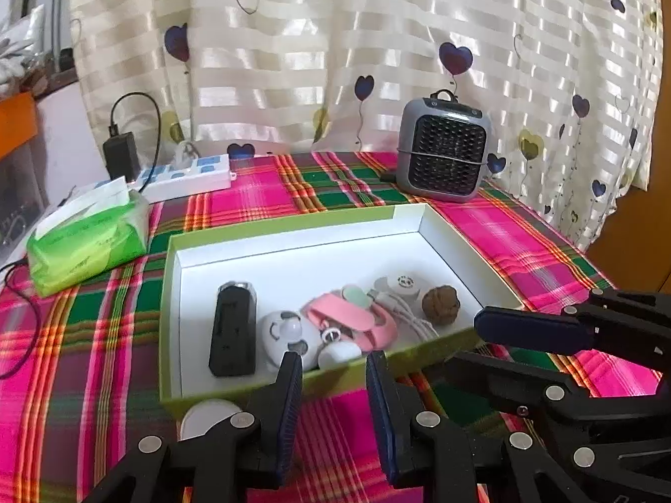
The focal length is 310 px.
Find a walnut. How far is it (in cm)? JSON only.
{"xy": [441, 305], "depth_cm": 20.8}
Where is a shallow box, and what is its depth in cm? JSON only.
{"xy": [283, 228], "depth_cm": 26.1}
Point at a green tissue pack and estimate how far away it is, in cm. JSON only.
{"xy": [88, 237], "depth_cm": 22.7}
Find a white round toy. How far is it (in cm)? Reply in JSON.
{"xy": [283, 335], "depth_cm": 18.1}
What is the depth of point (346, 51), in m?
0.365
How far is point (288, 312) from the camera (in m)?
0.199
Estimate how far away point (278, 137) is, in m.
0.462
